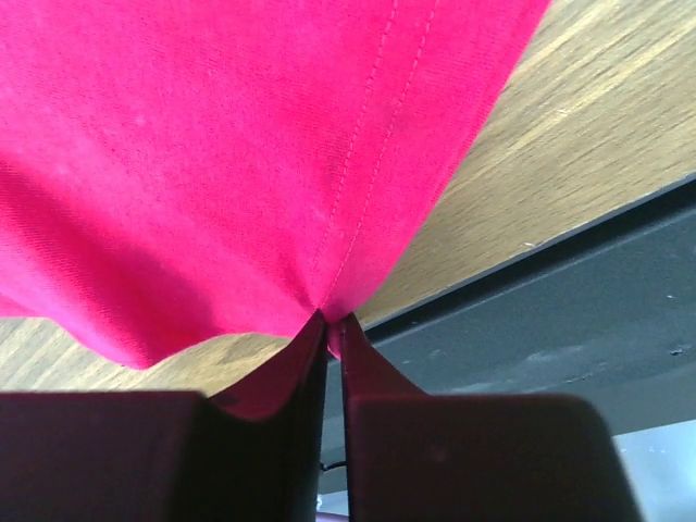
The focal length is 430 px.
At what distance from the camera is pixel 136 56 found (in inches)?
3.41

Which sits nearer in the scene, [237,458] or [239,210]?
[237,458]

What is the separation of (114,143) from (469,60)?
83 mm

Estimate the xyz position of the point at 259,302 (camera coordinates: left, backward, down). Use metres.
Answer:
(0.030, -0.142, 0.012)

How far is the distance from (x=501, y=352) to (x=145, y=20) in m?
0.150

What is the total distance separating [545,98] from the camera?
0.297ft

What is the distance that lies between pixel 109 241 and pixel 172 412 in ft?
0.355

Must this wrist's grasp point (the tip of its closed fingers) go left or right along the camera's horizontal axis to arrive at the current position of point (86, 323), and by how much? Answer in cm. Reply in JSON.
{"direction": "left", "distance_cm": 7.4}

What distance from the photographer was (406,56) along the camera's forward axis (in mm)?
83

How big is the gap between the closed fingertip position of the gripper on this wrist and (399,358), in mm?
37

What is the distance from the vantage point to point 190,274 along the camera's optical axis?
0.135 meters

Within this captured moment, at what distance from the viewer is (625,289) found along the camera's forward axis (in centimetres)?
13.3

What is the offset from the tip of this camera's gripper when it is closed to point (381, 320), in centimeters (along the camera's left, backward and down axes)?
(-1.7, -0.4, 0.1)

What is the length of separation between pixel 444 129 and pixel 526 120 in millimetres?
19

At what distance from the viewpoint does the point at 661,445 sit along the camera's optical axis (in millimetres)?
211

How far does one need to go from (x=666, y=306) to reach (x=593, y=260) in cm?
3.6

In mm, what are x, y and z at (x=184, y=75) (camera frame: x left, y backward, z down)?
(35, -89, -40)

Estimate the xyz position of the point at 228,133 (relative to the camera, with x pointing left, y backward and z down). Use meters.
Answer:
(0.028, -0.098, -0.031)

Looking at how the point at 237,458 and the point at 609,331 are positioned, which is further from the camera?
the point at 609,331

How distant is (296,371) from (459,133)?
63mm

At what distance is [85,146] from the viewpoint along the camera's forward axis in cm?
10.3

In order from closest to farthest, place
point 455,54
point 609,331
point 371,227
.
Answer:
point 455,54 < point 371,227 < point 609,331

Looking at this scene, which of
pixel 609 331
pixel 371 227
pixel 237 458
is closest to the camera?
pixel 237 458

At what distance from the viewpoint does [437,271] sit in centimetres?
13.2

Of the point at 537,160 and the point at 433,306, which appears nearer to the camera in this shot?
the point at 537,160

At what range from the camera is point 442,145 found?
0.097 m

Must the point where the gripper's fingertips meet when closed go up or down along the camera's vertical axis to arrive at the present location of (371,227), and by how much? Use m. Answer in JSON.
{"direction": "up", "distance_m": 0.029}
